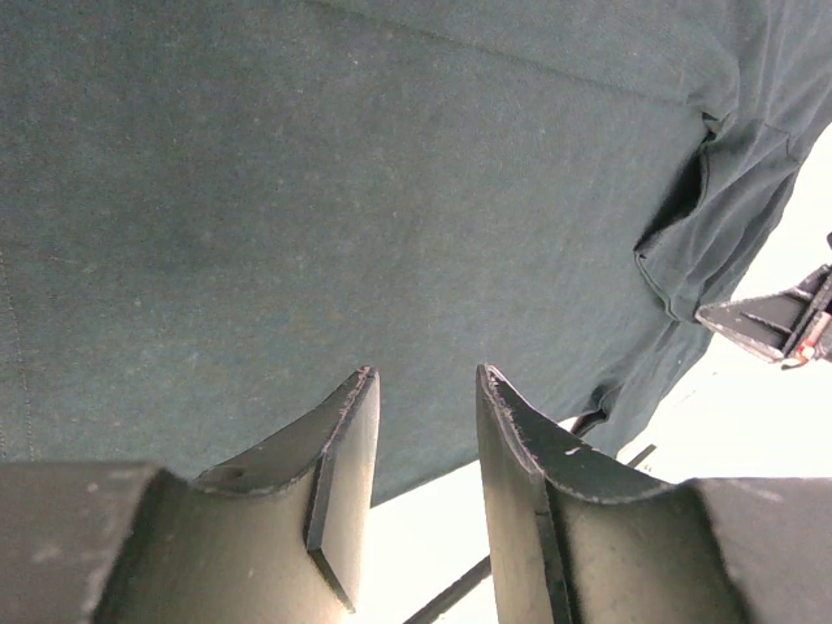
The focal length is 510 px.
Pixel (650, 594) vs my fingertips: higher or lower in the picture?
lower
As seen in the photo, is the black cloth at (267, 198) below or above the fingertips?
above
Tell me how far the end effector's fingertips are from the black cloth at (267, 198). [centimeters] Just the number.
8.1
